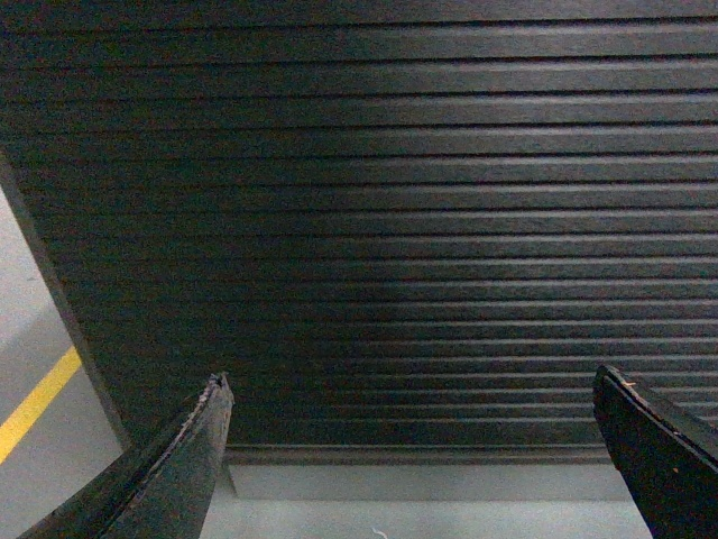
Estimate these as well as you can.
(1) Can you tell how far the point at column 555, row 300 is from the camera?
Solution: 41.4 centimetres
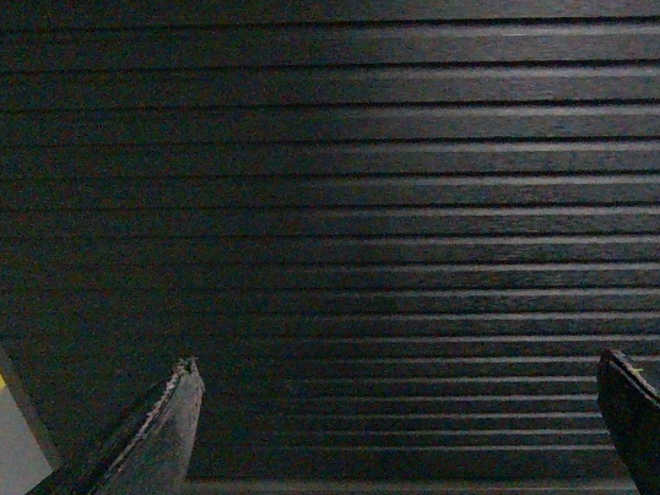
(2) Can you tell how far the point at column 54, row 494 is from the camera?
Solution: 6.8 centimetres
